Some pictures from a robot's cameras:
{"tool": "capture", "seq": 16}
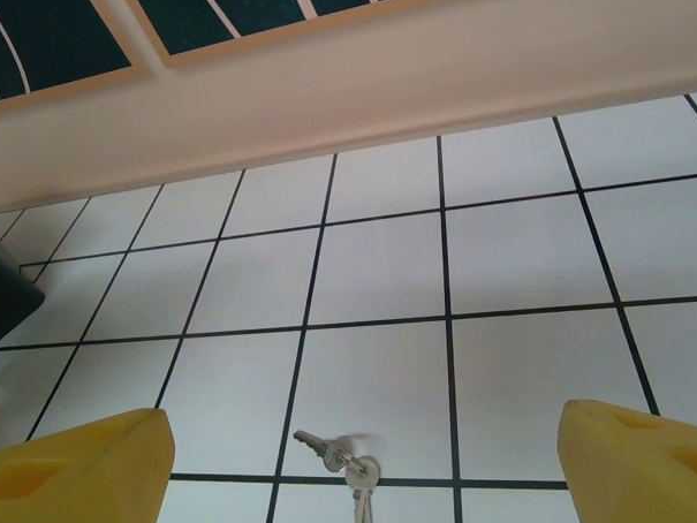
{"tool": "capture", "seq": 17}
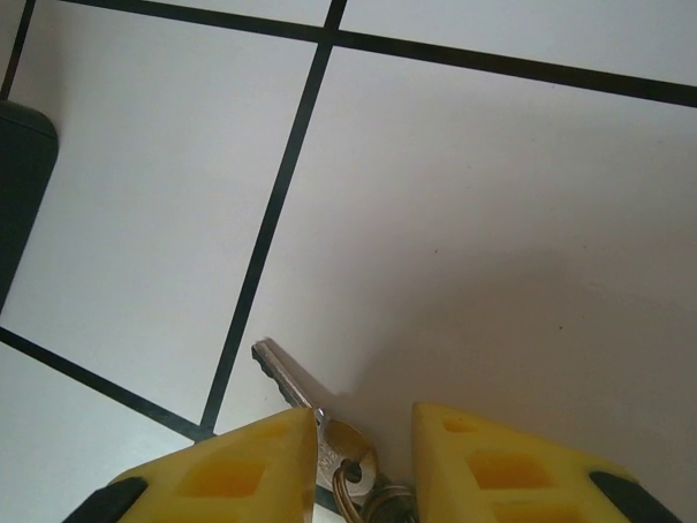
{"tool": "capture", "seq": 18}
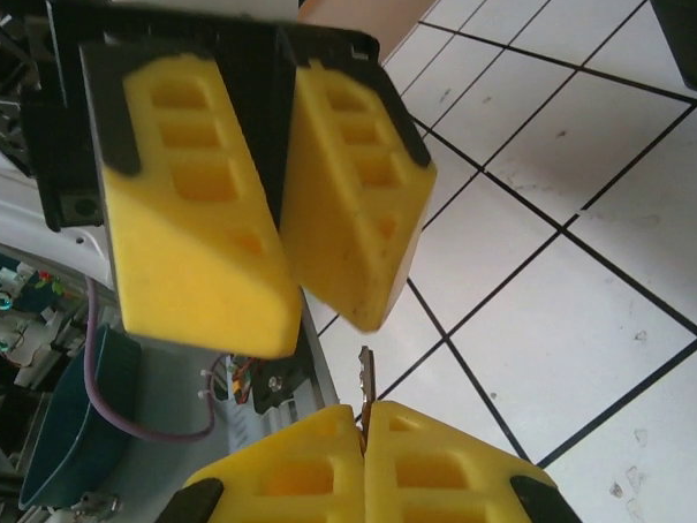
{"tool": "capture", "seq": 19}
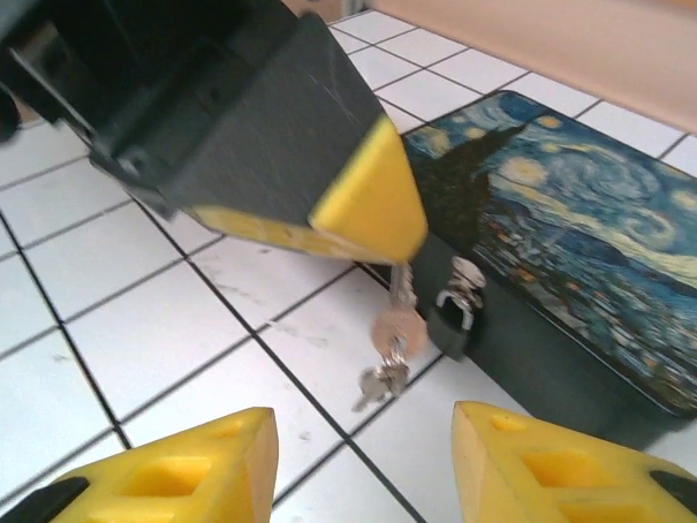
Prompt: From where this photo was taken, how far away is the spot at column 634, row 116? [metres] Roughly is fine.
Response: 0.52

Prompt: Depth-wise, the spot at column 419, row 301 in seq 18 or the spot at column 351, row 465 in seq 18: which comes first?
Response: spot at column 351, row 465 in seq 18

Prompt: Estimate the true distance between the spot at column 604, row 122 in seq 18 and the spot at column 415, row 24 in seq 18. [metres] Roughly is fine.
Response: 0.37

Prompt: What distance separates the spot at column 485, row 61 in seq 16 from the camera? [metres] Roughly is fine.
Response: 0.40

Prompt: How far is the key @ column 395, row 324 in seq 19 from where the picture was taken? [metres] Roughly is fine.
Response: 0.13

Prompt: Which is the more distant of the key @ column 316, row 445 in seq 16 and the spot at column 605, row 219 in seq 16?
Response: spot at column 605, row 219 in seq 16

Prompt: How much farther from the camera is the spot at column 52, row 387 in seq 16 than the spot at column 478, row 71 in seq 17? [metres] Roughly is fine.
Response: 0.26

